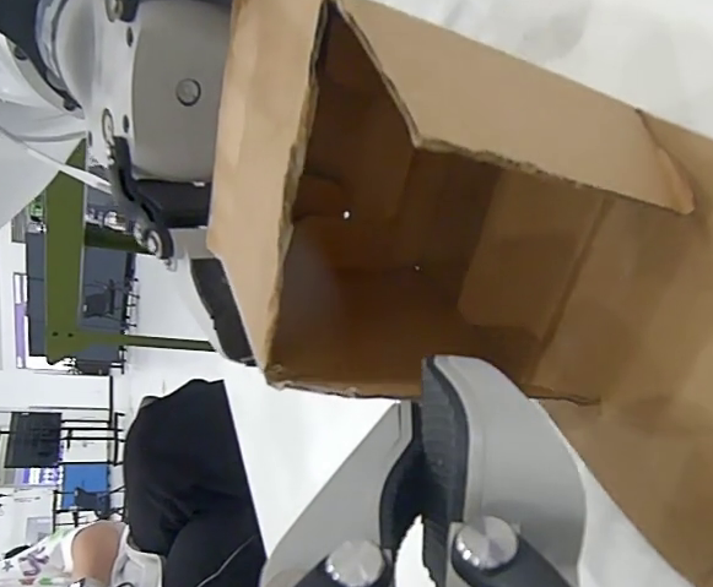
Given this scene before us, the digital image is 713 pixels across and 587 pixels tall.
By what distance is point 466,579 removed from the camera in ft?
0.245

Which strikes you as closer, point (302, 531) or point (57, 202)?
point (302, 531)

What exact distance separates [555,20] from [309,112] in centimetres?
9.3

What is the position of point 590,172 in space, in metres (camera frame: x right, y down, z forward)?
(0.044, -0.023, 0.109)

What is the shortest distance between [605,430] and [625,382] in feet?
0.043

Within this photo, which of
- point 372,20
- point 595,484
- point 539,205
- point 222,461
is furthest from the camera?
point 222,461

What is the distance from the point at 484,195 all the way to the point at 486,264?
2.0 centimetres

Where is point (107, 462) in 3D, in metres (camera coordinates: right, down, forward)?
(-2.296, 1.561, 5.587)

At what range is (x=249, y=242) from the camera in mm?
147

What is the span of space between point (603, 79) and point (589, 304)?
0.194 feet

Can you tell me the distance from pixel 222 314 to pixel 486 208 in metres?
0.089

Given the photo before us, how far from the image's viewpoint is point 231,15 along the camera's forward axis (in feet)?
0.600

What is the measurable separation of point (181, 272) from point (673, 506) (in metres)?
0.166

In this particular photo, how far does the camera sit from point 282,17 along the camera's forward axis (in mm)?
135

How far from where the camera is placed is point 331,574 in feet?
0.255

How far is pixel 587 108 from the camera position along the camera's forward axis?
0.126 meters

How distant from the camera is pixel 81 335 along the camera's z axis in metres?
1.132

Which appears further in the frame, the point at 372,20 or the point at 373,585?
the point at 372,20

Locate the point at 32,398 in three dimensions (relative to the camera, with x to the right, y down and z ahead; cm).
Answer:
(-309.3, 101.8, 597.1)

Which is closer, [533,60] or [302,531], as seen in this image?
[302,531]

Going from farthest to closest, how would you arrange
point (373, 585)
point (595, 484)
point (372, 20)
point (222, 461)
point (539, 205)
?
point (222, 461) → point (539, 205) → point (595, 484) → point (372, 20) → point (373, 585)

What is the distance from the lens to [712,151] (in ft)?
0.377

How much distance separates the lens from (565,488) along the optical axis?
0.085 meters
